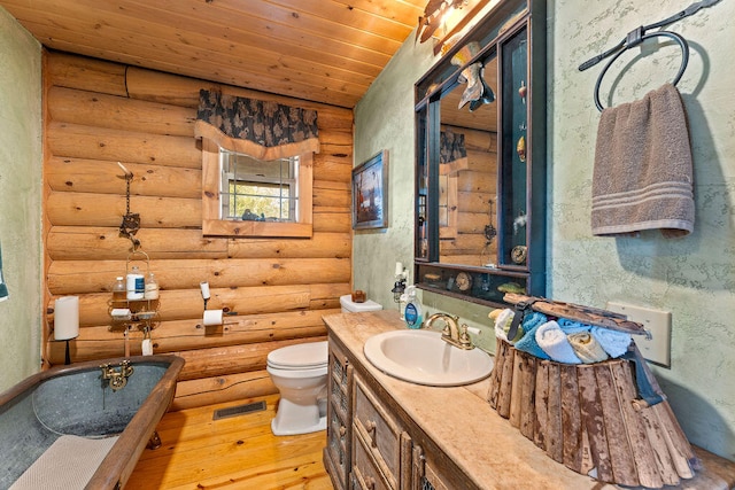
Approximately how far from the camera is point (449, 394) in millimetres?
903

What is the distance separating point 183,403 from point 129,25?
2.63 m

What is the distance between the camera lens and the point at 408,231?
6.14ft

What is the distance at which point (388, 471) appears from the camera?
3.28 ft

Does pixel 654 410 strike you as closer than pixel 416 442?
Yes

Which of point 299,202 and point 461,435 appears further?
point 299,202

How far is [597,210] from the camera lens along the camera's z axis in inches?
31.0

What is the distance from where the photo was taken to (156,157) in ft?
7.60

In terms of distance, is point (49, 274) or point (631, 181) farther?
point (49, 274)

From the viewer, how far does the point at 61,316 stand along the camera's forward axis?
1.97m

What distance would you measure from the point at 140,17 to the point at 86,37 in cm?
51

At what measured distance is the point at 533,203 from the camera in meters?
1.00

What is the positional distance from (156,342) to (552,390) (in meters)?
2.67

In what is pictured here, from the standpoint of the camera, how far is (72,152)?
7.02 ft

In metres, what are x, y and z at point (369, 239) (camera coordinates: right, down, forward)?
(0.01, -0.05, 2.48)

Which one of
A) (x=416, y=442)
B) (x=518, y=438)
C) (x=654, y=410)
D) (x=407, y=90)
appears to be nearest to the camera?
(x=654, y=410)

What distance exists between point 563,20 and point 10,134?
283cm

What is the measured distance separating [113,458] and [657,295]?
6.03 ft

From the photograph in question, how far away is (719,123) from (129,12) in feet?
8.61

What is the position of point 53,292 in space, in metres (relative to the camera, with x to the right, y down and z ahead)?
(-2.22, 0.33, 2.11)

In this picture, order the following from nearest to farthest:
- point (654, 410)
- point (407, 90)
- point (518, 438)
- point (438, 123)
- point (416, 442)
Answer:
point (654, 410)
point (518, 438)
point (416, 442)
point (438, 123)
point (407, 90)

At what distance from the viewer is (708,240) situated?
0.66 metres

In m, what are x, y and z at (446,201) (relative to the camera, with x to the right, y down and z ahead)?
(0.40, -0.22, 1.51)
